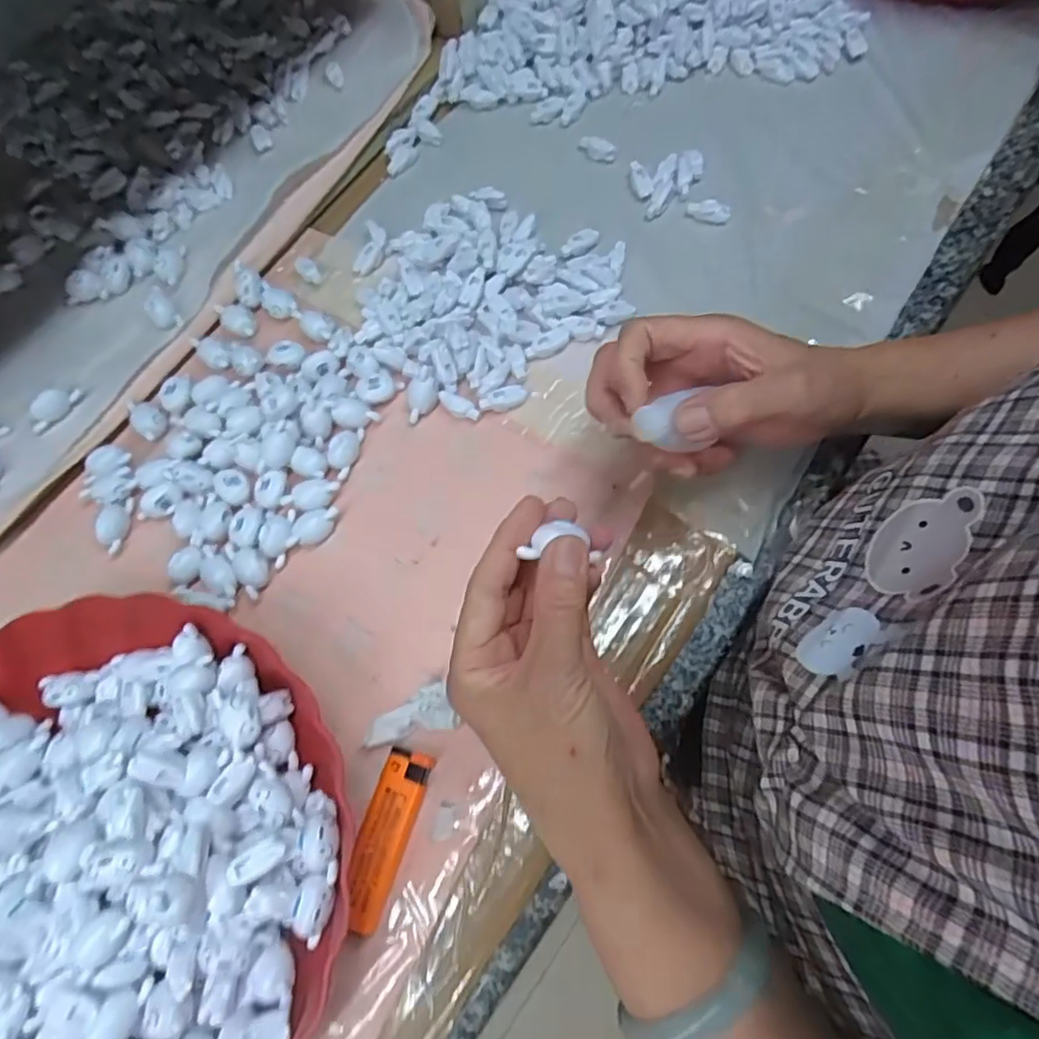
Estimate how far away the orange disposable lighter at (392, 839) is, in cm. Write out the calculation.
Edges: (412, 752), (350, 934)
Actual size ≈ 9.2 cm
Size in pixels = √((412 - 350)² + (934 - 752)²) = 192 px
Focal length ≈ 630 px
Distance = focal length × actual size / size in pixels = 630 × 9.2 / 192 = 30.2 cm
